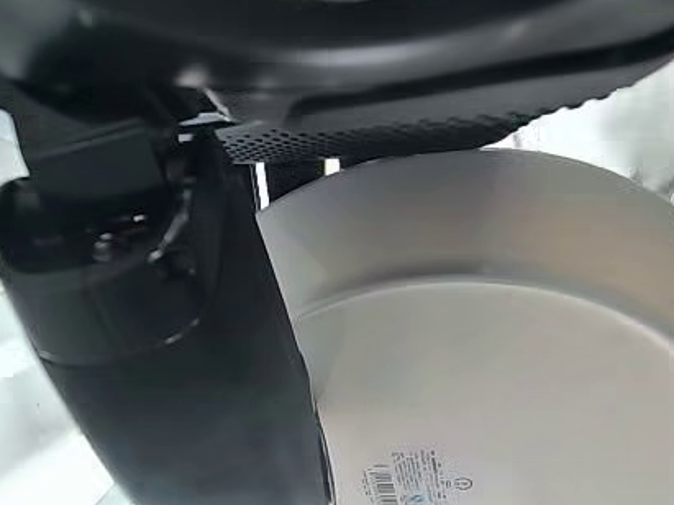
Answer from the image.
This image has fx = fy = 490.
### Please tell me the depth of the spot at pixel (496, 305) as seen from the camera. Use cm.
Roughly 13.5 cm.

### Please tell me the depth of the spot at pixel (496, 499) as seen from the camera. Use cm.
Roughly 18.0 cm.

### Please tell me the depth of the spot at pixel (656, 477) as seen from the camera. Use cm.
Roughly 16.3 cm.

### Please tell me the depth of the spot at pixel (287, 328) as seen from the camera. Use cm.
Roughly 7.4 cm.

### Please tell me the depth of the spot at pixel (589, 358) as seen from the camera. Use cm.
Roughly 14.5 cm.

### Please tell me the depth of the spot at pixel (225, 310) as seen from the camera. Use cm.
Roughly 6.2 cm.

